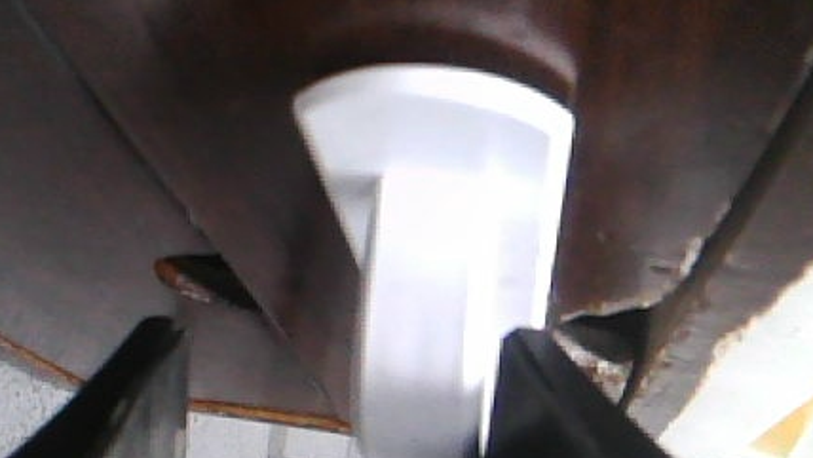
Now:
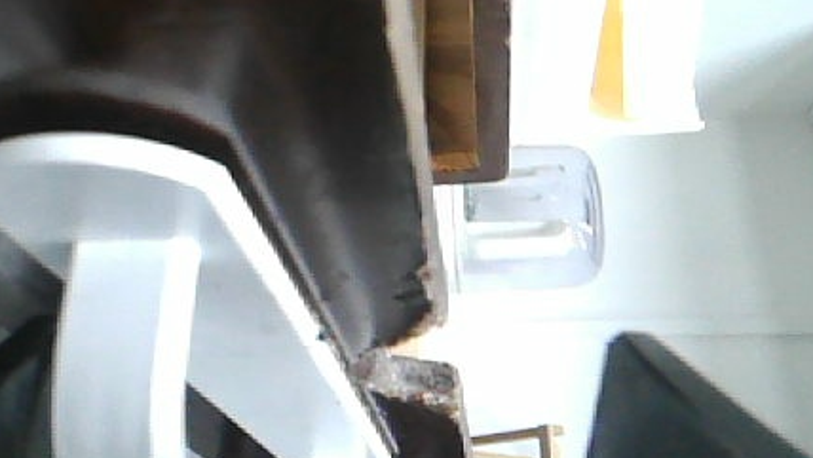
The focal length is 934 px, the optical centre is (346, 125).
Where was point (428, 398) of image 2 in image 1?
moved
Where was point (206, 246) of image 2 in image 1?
moved
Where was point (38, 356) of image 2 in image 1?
on the gripper
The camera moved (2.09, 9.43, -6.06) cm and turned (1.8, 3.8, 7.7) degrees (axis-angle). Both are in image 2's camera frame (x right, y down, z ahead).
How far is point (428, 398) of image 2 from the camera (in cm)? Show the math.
Match in image 1: it moved, so can't triangulate
Depth ≈ 20.6 cm
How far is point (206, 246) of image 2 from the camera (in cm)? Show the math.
Match in image 1: it moved, so can't triangulate
Depth ≈ 11.9 cm
